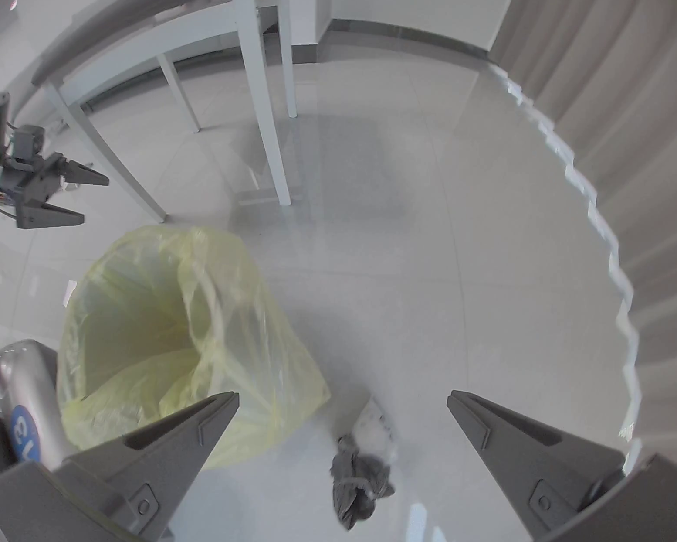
**Does the point at (x=400, y=226) appear closer to the camera than the point at (x=310, y=482) in this picture?**
nope

**What's the z-distance of the point at (x=266, y=482) from the camera? Say it as you would aloud.**
twenty-eight centimetres

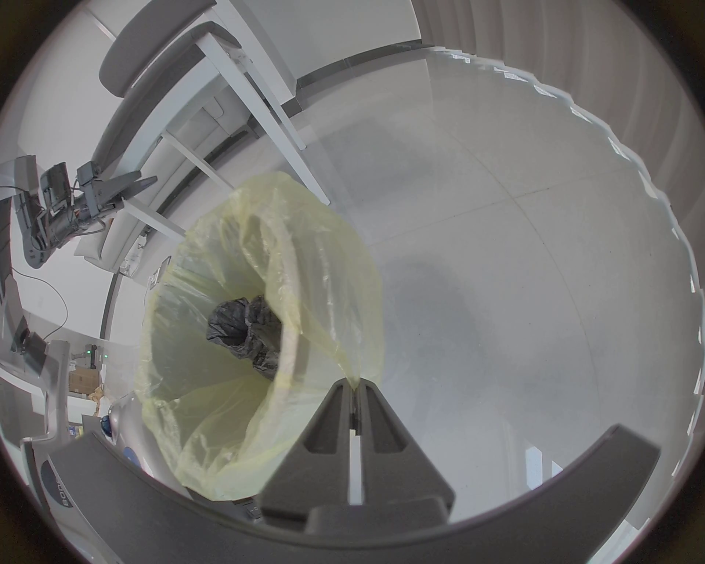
**Does the point at (x=187, y=204) appear closer to the camera than the point at (x=421, y=365) in this picture?**
nope

**What's the z-distance of the point at (x=297, y=122) from the camera? Say it as you would aloud.**
fifty-four centimetres

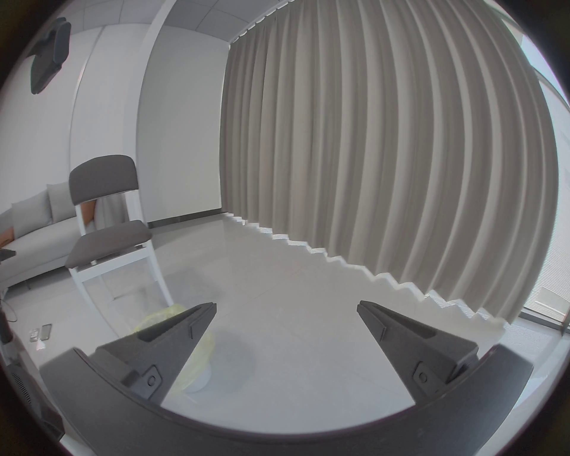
**What's the z-distance of the point at (x=386, y=304) from the camera? Say it as you would aloud.**
sixty-seven centimetres

